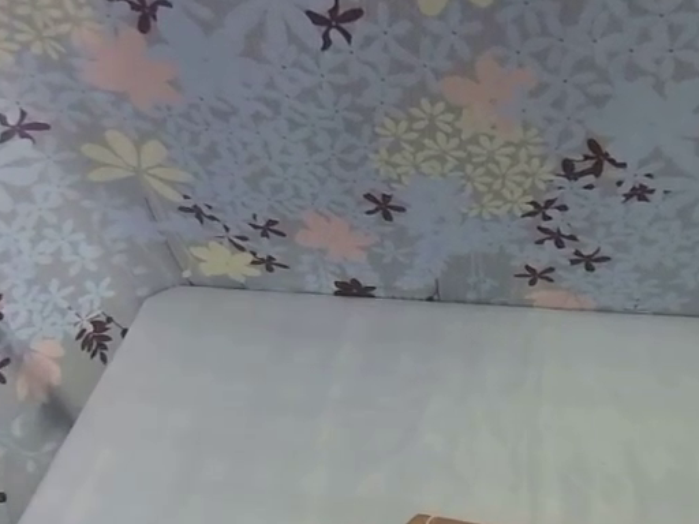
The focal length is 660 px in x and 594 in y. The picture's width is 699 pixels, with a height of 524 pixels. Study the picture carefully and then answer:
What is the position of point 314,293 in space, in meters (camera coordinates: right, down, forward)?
(-0.039, 0.042, 0.767)

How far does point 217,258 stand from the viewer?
2.454 feet

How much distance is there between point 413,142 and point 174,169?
239 mm

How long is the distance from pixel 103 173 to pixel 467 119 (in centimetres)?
35.6

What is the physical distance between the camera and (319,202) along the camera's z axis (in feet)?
2.048

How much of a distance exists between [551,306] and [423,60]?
0.355m

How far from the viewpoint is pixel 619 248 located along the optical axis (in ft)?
1.986

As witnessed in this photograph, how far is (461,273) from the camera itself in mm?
685

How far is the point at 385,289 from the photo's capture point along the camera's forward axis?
0.739 metres

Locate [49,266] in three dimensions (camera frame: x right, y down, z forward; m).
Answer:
(-0.296, 0.007, 0.682)

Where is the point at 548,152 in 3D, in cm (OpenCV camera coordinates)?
(15.7, -9.4, 52.2)

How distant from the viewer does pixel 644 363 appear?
0.652 m

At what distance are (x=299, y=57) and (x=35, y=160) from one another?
0.929 feet

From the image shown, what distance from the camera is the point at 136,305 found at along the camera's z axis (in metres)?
0.782

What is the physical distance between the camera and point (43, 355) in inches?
27.30

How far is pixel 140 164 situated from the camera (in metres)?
0.642
